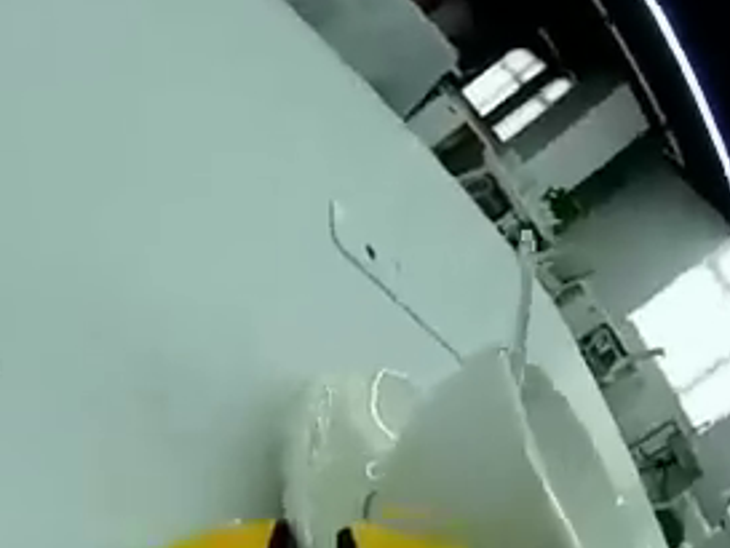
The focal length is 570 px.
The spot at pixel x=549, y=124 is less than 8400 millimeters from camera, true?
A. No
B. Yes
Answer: B
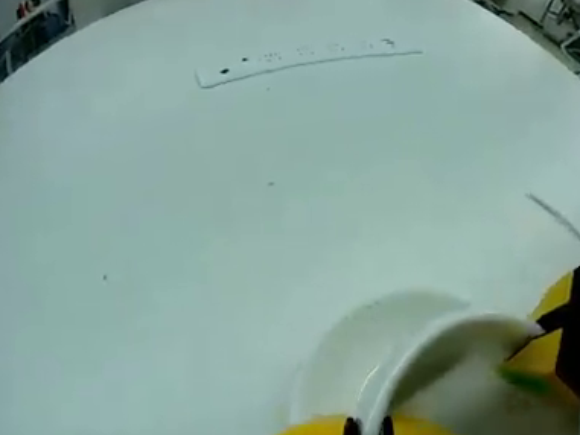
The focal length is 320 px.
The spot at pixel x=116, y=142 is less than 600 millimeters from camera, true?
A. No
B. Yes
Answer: B
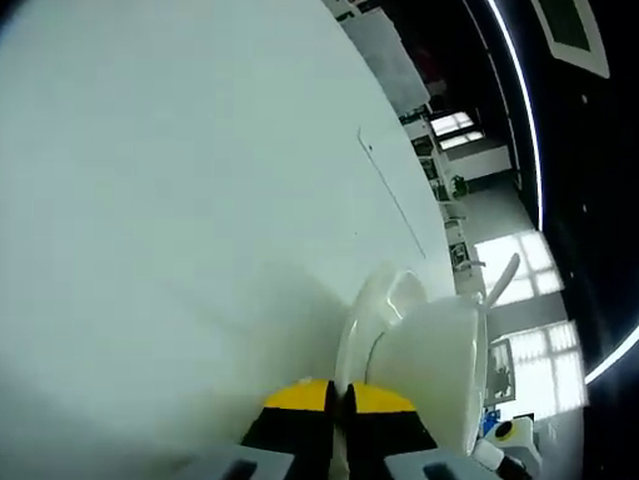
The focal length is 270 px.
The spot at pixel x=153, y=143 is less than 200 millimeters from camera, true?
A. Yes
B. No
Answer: A
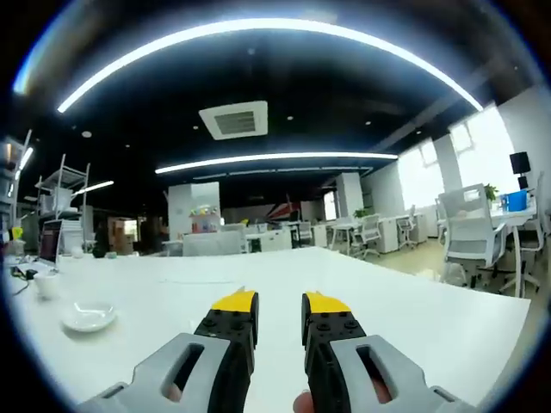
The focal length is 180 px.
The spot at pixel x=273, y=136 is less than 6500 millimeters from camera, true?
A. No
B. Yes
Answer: B
